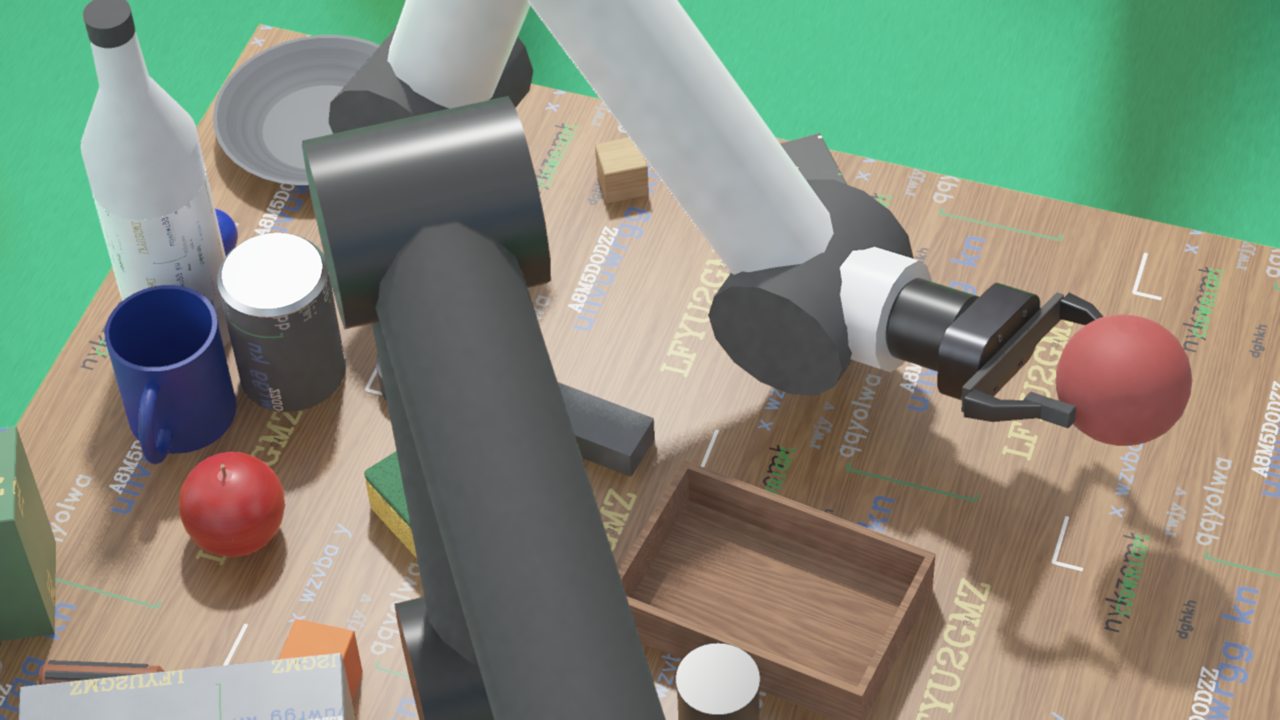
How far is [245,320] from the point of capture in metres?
1.819

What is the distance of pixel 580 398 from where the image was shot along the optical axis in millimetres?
1864

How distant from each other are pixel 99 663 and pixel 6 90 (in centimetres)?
135.3

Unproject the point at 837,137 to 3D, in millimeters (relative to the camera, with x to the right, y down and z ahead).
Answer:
(206, -233, 2876)

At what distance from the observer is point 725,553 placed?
1.803 meters

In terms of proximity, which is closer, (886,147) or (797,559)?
(797,559)

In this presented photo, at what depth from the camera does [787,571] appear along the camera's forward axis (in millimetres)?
1793

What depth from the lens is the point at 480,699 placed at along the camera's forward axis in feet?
4.917

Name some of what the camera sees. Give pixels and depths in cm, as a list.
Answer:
- mug (179, 391): 182.6 cm
- cube (621, 170): 198.5 cm

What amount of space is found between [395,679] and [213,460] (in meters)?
0.189

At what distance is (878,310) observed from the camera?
1.765 metres

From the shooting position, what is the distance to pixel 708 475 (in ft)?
5.903

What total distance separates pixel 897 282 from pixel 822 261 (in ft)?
0.166

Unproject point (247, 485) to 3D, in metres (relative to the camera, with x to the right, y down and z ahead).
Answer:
(-0.254, 0.081, 1.780)

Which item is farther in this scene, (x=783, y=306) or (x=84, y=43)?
(x=84, y=43)

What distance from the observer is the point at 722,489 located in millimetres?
1803

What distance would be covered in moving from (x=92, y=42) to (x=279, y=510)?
324mm
